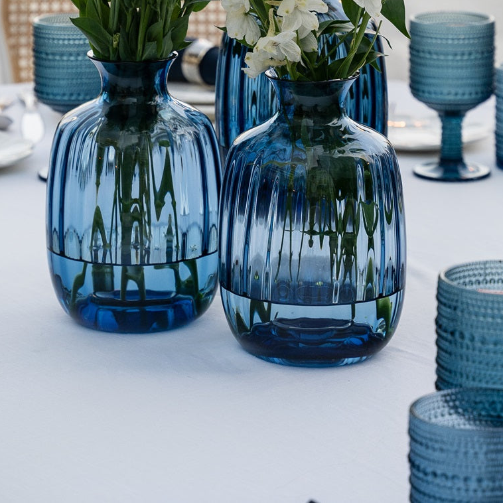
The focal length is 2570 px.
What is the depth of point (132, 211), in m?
1.96
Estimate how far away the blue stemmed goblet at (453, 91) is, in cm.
239.7
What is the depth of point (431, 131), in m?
2.55
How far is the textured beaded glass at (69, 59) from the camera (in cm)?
247.0
